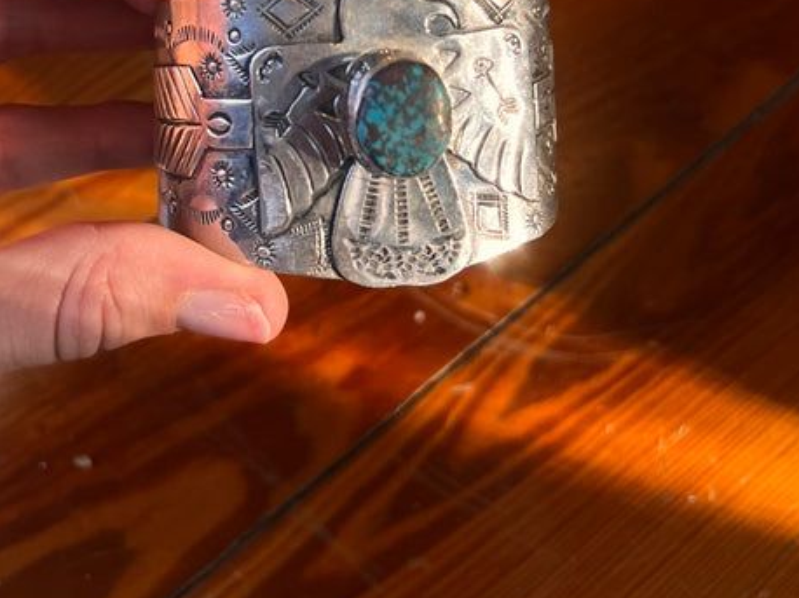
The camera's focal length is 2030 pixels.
Query: Edge to edge, how wide is the turquoise stone near [403, 119], in millimetres?
Result: 14 millimeters
Query: Please report the distance between the lens and the turquoise stone near [403, 119]. [millimetres]
Result: 306 millimeters
Query: what is distance of the silver cuff bracelet near [358, 117] to the camera
[millimetres]
Result: 309 millimeters
